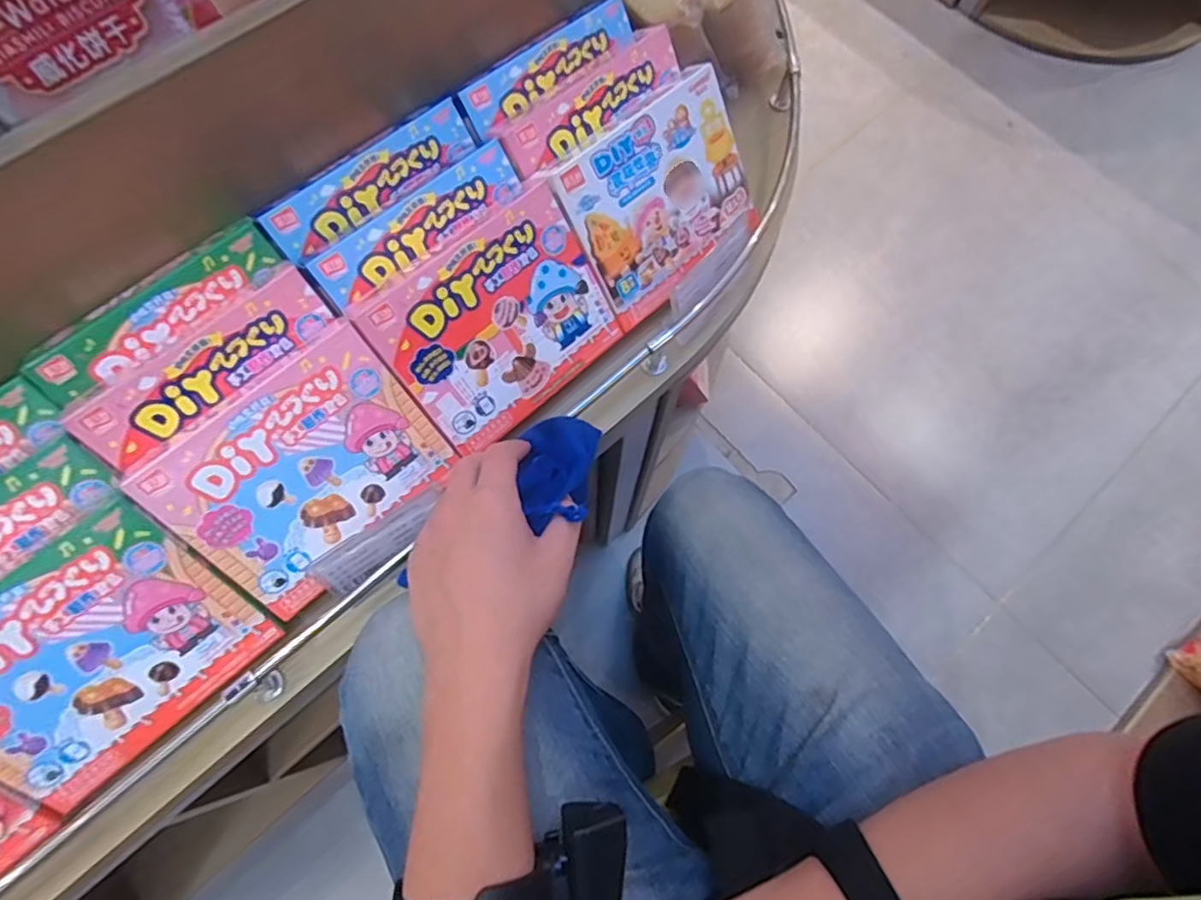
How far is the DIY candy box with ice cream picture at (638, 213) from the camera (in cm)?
47.6
